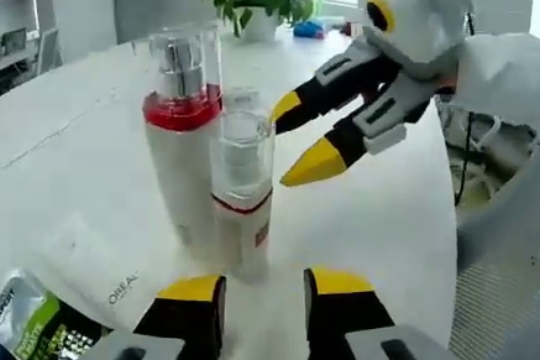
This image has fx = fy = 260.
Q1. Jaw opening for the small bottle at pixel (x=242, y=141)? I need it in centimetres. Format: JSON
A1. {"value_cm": 3}

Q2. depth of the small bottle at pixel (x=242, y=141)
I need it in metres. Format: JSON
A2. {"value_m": 0.12}

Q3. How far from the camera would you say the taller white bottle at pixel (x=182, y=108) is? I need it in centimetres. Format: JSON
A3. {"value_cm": 13}

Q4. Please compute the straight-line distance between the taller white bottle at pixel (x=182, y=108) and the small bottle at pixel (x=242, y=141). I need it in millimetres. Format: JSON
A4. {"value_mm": 36}

